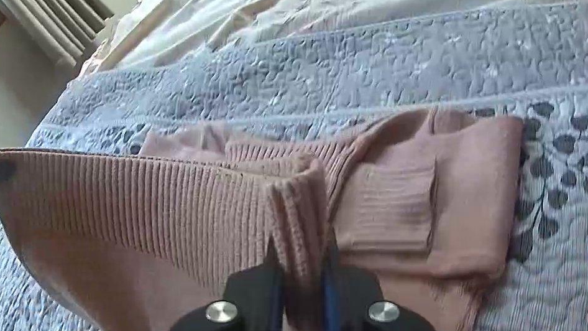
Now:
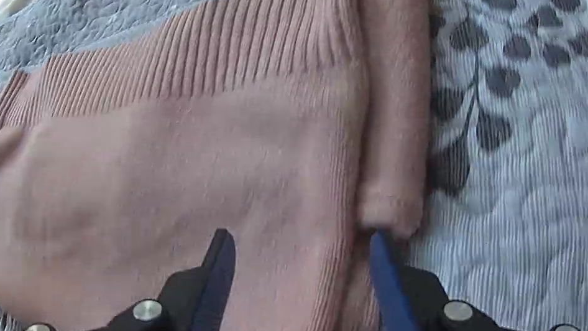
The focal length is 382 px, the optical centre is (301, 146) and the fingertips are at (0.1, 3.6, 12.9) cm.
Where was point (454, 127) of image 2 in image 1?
[526, 223]
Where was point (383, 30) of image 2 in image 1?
[493, 160]
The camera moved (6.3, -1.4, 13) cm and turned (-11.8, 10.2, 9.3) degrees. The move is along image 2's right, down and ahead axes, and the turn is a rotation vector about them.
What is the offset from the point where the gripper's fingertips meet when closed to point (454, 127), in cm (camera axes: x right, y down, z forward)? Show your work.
Match in image 1: (526, 223)
Lens distortion: too large to triangulate
Depth ≈ 17.6 cm
Right of the camera ≈ 7.5 cm
Down from the camera ≈ -0.9 cm
Offset = (right, down, depth) - fingertips = (7.5, -0.9, 17.6) - (0.1, 3.6, 12.9) = (7.4, -4.5, 4.7) cm
Between the fingers? no
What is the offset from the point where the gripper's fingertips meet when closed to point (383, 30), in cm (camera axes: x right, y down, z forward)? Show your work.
Match in image 1: (493, 160)
Lens distortion: too large to triangulate
Depth ≈ 19.2 cm
Right of the camera ≈ 4.3 cm
Down from the camera ≈ -6.1 cm
Offset = (right, down, depth) - fingertips = (4.3, -6.1, 19.2) - (0.1, 3.6, 12.9) = (4.2, -9.7, 6.3) cm
Between the fingers? no
